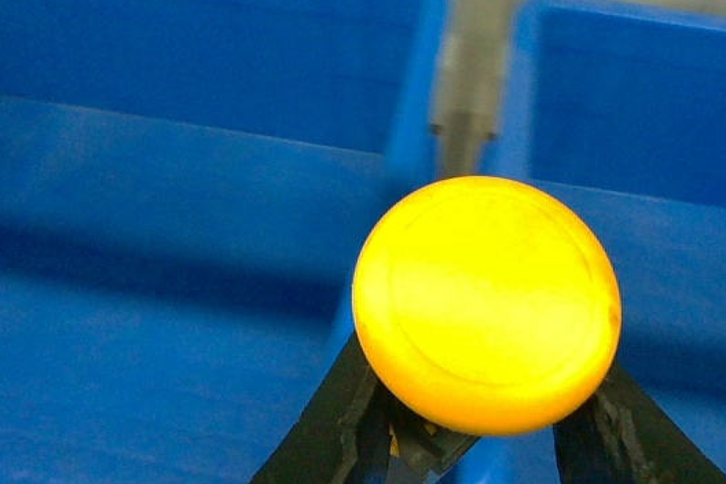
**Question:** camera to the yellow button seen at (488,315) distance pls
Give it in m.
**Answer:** Around 0.069 metres.

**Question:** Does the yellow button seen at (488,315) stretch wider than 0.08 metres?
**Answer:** No.

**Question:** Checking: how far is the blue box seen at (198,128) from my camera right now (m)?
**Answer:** Around 0.460 metres.

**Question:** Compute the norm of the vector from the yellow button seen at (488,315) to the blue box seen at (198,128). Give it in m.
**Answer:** Around 0.442 metres.

